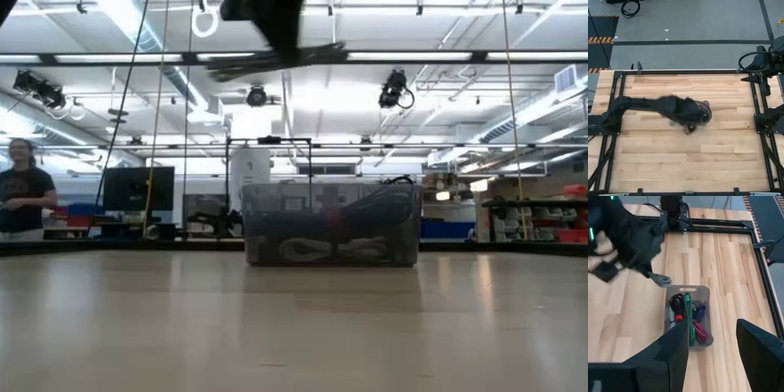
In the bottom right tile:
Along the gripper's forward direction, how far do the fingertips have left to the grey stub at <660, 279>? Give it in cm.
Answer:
Approximately 30cm.
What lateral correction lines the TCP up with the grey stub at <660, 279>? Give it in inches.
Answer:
Around 4in to the left.
